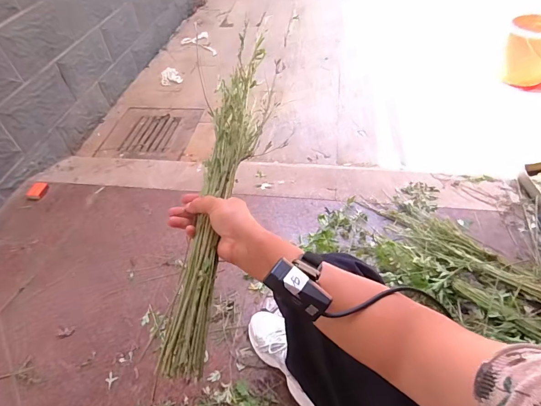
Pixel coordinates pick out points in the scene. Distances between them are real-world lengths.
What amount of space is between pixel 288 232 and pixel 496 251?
63.1 cm

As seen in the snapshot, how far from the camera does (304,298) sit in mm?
350

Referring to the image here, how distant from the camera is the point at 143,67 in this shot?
2068 mm

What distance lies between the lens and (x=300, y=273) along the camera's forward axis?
363 mm

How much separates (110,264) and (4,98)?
76.1 centimetres

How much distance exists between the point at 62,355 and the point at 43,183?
713 millimetres

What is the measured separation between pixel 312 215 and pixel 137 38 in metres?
1.595

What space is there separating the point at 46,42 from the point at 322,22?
1650mm

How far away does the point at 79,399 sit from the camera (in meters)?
0.817

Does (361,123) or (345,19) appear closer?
(361,123)

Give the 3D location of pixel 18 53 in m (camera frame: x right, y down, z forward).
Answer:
(-0.948, -0.565, 1.285)

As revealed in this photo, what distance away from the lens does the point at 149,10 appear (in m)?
2.122

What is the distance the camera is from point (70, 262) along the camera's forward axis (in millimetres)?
1070

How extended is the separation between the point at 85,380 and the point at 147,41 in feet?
6.311

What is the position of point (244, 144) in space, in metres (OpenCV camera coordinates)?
(-0.038, -0.086, 0.506)

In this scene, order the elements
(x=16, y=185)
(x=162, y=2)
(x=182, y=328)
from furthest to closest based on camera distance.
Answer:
(x=162, y=2) > (x=16, y=185) > (x=182, y=328)

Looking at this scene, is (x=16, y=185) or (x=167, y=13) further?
(x=167, y=13)

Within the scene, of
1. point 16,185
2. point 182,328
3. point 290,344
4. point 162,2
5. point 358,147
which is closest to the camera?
point 182,328

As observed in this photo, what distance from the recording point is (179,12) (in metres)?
2.513

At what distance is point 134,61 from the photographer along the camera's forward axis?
197.3 centimetres

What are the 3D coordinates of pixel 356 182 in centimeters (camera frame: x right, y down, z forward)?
(33.9, -8.1, 133.7)

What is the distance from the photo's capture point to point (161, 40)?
89.69 inches

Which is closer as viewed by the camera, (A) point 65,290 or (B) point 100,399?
(B) point 100,399
